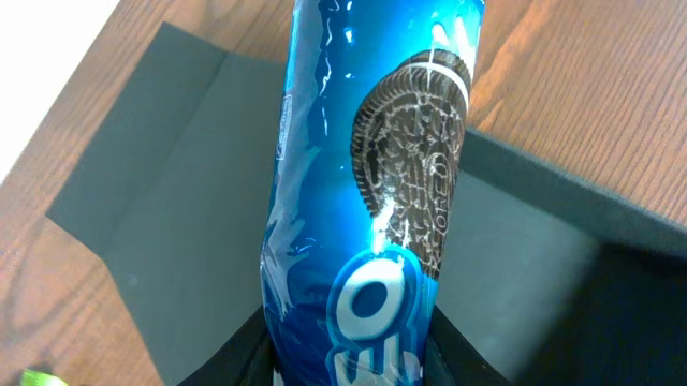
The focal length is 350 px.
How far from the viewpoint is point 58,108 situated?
0.319 m

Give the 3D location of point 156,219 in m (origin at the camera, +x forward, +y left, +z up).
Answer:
(0.281, 0.154, -0.021)

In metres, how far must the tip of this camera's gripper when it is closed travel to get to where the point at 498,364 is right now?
0.173

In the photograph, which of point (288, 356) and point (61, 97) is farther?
point (61, 97)

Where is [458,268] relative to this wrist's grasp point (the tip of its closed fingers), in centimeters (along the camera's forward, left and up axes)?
(13.6, -7.5, -1.6)

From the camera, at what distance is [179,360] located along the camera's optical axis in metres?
0.258

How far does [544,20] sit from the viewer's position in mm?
250

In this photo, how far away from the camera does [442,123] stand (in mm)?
71

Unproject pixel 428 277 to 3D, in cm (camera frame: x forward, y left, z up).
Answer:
(7.2, -1.7, -1.7)

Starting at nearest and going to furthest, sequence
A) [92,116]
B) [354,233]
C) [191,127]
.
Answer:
[354,233], [191,127], [92,116]

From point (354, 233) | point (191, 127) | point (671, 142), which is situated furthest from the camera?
point (191, 127)

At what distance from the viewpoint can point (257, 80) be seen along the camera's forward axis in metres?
0.285

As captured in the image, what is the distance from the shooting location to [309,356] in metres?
0.069

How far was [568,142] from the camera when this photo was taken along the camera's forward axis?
0.233 metres

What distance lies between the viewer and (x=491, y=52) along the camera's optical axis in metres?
0.253

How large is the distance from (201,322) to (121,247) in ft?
0.310

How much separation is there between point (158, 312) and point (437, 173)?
0.896 ft

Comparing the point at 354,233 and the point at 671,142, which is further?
the point at 671,142

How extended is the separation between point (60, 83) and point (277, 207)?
0.372 metres

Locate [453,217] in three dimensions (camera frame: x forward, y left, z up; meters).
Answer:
(0.238, -0.073, -0.016)

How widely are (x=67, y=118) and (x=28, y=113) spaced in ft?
0.145

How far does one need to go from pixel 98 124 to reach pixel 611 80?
408 millimetres

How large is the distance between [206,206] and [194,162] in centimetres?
3.9

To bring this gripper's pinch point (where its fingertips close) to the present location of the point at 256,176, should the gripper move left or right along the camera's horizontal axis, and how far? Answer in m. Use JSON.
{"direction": "left", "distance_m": 0.069}

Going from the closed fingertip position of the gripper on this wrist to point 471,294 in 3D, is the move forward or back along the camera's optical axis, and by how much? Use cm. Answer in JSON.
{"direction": "forward", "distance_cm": 13.2}

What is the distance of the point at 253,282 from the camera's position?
25.7 centimetres

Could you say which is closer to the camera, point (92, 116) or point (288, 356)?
point (288, 356)
